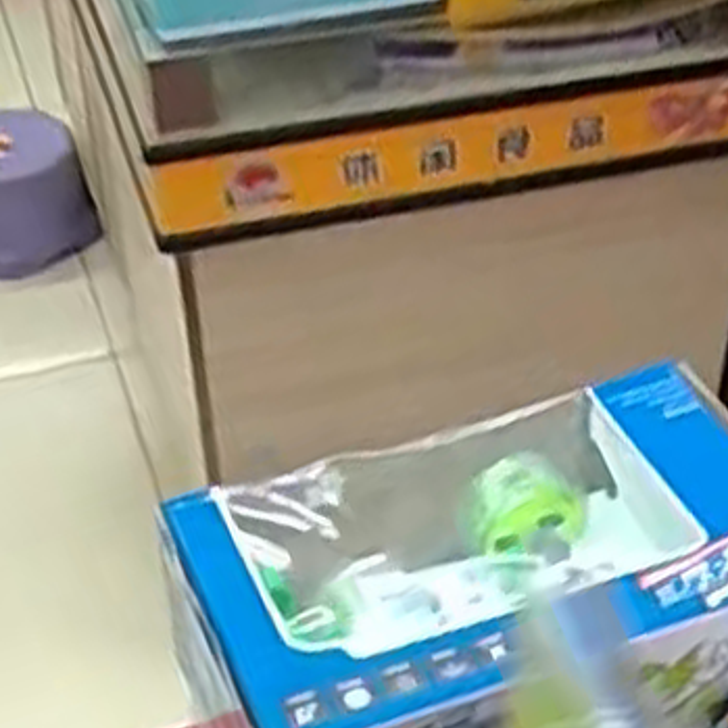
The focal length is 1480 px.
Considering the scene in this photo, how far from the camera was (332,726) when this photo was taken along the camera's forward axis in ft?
1.965

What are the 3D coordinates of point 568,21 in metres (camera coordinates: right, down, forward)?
(0.204, -0.337, 1.496)

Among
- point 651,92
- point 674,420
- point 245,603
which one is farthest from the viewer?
point 651,92

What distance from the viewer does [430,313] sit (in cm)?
161.4

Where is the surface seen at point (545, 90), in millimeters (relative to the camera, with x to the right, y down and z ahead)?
(185, -276, 1526)

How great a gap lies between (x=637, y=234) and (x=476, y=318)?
196 millimetres

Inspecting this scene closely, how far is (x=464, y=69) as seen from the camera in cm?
149.4

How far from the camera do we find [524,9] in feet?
4.820

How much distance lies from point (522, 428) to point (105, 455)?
1.176 meters

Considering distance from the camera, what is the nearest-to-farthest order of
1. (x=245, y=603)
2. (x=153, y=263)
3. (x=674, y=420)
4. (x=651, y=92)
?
1. (x=245, y=603)
2. (x=674, y=420)
3. (x=651, y=92)
4. (x=153, y=263)

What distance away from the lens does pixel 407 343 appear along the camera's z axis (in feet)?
5.398

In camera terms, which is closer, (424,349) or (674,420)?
(674,420)

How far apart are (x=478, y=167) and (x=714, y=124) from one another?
10.66 inches

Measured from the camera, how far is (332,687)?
616mm

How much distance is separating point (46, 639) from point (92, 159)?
965 millimetres

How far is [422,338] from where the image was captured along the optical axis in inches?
64.68

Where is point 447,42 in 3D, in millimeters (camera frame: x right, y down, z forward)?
(82, -309, 1470)

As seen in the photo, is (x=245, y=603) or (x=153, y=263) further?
(x=153, y=263)

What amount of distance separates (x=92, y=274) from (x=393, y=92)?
1274mm

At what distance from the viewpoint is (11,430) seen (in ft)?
6.470

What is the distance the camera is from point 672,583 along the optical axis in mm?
663

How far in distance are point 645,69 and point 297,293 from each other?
0.429m

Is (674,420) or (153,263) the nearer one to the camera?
(674,420)
